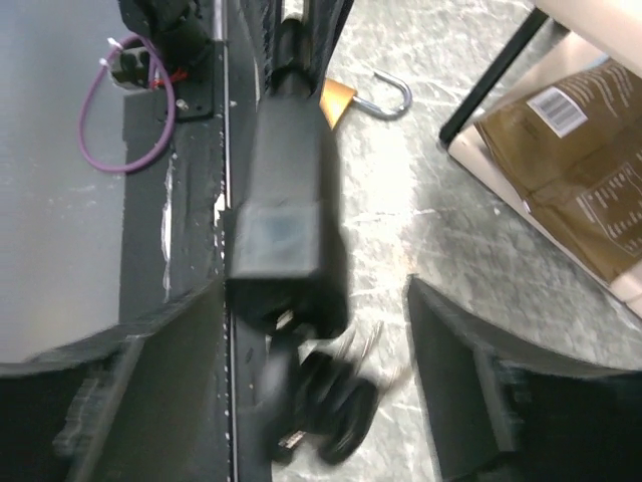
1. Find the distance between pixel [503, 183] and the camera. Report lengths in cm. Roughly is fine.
About 40 cm.
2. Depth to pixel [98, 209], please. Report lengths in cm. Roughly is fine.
Around 45 cm.
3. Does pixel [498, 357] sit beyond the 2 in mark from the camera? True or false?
True.
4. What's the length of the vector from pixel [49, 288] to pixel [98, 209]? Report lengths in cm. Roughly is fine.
My estimate is 10 cm.
